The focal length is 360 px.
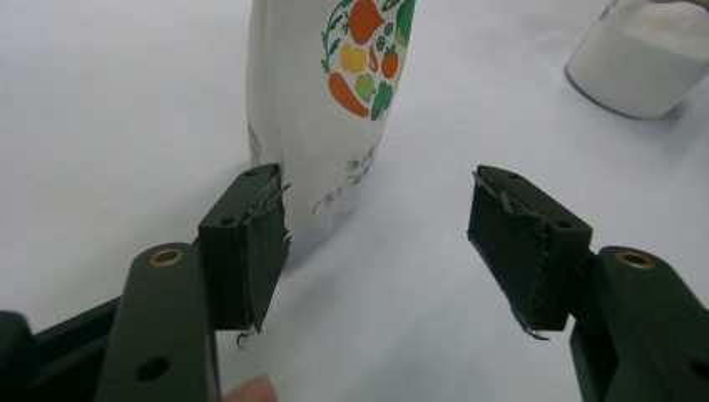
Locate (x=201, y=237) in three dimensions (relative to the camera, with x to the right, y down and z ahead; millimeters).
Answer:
(-31, 7, 74)

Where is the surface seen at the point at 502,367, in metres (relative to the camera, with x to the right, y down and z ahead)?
(0.054, 0.061, 0.132)

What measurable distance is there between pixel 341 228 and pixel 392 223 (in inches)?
0.92

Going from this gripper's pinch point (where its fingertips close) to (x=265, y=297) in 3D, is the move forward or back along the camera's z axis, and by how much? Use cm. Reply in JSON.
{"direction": "back", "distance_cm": 2.5}

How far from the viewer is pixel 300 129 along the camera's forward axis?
4.55 inches

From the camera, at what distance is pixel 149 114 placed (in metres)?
0.176

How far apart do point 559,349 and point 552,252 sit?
89 mm

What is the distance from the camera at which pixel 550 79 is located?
27.9 cm

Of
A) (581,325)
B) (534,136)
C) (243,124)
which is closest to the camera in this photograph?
(581,325)

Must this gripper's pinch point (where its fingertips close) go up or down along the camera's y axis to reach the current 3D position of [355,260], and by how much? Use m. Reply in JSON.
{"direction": "down", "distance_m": 0.022}

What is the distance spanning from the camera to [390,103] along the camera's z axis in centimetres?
13.9

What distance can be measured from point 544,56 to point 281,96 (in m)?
0.278

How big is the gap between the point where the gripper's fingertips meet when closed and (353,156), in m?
0.032

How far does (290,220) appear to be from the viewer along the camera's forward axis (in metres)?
0.126

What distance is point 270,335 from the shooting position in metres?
0.123

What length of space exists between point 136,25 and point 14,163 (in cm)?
11.7

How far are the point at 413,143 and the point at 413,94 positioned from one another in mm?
46

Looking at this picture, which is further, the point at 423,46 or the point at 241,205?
the point at 423,46

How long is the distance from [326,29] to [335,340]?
0.101m

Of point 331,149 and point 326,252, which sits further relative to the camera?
point 326,252

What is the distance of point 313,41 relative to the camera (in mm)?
107

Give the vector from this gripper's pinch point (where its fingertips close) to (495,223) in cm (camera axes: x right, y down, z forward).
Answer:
(2.7, 0.4, -1.6)

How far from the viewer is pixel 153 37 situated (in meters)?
0.215

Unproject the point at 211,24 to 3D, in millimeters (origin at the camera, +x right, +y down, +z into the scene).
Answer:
(-93, -115, 235)

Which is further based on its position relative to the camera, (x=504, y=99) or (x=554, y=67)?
(x=554, y=67)

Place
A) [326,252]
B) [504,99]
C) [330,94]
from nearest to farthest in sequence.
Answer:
[330,94]
[326,252]
[504,99]

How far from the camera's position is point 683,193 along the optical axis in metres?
0.221
